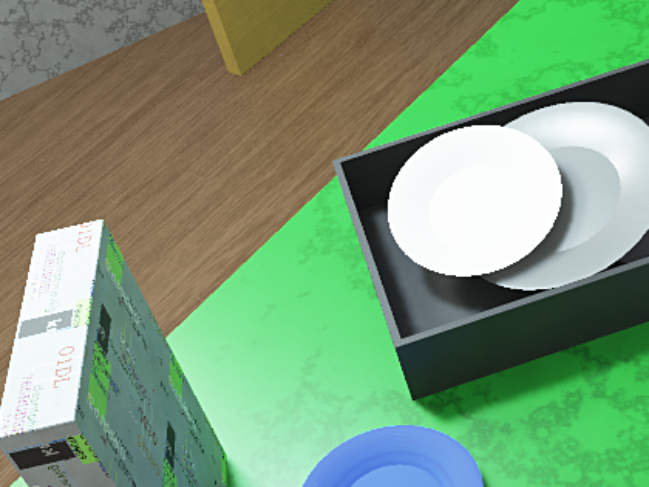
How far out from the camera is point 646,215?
1.060m

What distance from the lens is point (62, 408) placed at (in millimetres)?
737

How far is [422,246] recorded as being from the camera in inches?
44.90

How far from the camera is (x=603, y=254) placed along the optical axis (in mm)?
1060

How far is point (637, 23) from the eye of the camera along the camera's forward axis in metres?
1.420

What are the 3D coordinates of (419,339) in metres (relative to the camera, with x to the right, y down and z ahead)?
(0.085, 0.085, 1.009)

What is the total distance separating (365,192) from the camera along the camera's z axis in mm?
1266

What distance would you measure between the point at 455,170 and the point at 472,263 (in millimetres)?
121

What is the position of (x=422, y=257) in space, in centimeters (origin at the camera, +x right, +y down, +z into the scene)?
(9.8, 1.4, 112.8)

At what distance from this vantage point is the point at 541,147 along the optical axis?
1.146m

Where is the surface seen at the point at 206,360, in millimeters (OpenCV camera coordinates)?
(-120, 120, 1170)

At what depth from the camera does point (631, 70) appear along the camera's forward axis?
1.228 meters

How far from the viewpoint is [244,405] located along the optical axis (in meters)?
1.110
